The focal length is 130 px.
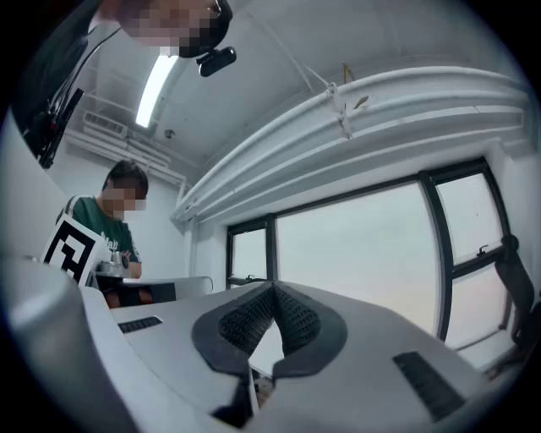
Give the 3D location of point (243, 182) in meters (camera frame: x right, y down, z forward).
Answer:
(-0.311, -0.382, 1.366)

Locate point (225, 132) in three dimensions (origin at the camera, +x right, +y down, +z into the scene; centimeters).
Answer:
(-85.6, -154.7, 201.6)

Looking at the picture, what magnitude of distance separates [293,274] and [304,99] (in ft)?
7.393

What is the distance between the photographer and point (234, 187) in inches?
56.69

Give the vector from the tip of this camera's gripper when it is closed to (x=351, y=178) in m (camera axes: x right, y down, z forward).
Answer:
(0.690, -0.381, 0.872)

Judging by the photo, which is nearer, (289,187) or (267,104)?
(289,187)

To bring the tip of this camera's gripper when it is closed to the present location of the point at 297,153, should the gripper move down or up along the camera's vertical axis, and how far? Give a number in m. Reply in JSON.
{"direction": "up", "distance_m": 0.589}

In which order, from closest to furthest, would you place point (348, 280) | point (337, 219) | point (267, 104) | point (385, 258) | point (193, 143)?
point (385, 258), point (348, 280), point (337, 219), point (267, 104), point (193, 143)

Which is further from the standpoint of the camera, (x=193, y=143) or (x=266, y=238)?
(x=193, y=143)

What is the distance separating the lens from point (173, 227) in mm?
2267

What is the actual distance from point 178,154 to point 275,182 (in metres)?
2.495

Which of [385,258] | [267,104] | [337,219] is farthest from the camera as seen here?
[267,104]

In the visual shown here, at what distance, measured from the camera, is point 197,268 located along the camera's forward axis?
2.167m

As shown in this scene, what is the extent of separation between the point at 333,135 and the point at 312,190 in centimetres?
51.6

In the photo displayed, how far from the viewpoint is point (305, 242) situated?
1407mm

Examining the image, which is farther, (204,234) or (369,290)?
(204,234)

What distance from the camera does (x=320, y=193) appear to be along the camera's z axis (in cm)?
122.1

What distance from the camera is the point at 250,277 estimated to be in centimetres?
174.4

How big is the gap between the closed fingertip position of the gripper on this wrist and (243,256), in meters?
1.971

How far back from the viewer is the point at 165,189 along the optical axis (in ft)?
7.266

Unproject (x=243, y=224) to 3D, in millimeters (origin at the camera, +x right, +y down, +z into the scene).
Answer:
(-453, 124, 2020)

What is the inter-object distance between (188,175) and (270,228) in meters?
2.270

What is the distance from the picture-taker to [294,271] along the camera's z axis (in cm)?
140.1

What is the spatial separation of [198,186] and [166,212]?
1.541 m

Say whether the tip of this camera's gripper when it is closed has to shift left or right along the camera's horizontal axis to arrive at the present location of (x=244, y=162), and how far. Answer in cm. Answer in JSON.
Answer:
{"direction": "left", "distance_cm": 24.2}

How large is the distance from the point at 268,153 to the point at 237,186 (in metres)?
0.583

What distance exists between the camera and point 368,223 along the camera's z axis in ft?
3.429
